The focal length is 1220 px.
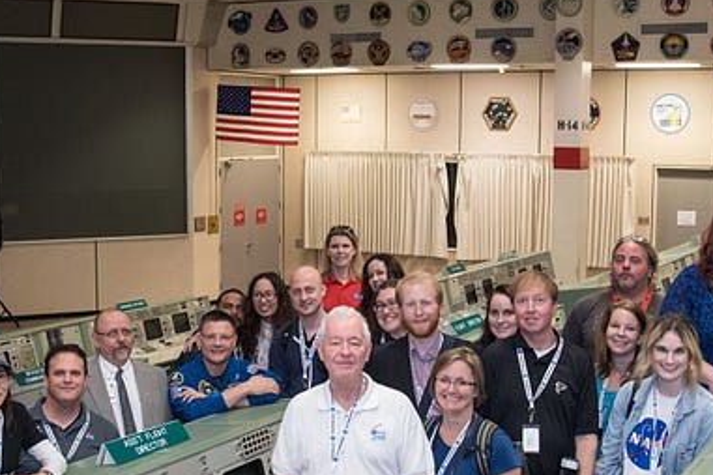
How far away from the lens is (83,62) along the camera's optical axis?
13.4 m

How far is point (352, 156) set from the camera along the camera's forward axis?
14974 millimetres

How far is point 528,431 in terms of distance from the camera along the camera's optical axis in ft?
13.5

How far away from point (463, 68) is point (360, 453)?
9.91 metres

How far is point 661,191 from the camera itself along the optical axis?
1319cm

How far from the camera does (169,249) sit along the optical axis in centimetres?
1396

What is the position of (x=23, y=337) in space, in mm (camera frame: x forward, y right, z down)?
(7112, -1957, 588)

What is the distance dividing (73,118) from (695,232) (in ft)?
22.2

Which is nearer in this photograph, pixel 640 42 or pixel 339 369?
pixel 339 369

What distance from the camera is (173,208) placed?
13949 millimetres

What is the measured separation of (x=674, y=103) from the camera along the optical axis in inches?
513

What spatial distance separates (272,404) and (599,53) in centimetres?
774

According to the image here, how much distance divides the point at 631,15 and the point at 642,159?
2149mm

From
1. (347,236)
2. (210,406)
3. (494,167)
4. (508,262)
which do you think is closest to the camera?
(210,406)

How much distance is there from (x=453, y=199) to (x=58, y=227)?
14.7ft

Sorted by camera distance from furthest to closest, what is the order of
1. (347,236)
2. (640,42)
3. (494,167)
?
(494,167), (640,42), (347,236)

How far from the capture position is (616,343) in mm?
4425

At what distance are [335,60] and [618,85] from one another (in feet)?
10.0

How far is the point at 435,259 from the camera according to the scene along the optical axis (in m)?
14.6

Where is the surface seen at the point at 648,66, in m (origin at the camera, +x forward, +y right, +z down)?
(12.39, 2.91, -1.70)

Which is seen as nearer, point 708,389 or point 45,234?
point 708,389

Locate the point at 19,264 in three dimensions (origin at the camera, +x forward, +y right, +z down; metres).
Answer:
(13.28, -3.68, 0.30)
